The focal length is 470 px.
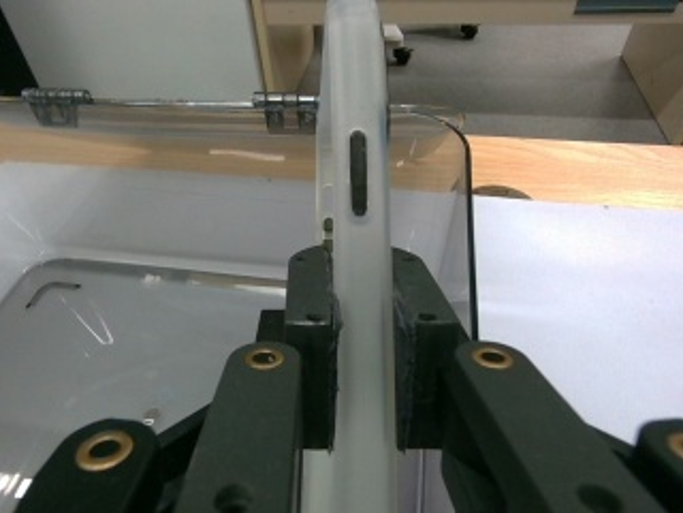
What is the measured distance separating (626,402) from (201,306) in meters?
0.19

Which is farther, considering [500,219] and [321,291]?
[500,219]

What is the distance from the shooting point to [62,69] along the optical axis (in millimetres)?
1410

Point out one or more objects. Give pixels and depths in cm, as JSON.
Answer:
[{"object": "phone", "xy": [353, 193], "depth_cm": 9.3}]

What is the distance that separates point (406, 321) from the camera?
8.4cm

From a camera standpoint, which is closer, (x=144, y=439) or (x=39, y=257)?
(x=144, y=439)

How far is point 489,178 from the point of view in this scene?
0.33 metres

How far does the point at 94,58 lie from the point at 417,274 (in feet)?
5.28

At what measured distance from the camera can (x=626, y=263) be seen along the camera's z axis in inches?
9.59

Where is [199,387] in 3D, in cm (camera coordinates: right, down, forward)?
(-6.3, 5.8, 20.2)

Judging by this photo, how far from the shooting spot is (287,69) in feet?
4.98

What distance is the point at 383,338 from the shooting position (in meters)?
0.09

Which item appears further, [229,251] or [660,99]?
[660,99]

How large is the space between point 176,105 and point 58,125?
56 millimetres

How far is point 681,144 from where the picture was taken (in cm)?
132.4

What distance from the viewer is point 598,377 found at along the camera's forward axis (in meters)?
0.20

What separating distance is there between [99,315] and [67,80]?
1544mm

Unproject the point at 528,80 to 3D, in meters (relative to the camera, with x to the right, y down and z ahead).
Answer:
(0.639, -0.605, 1.627)
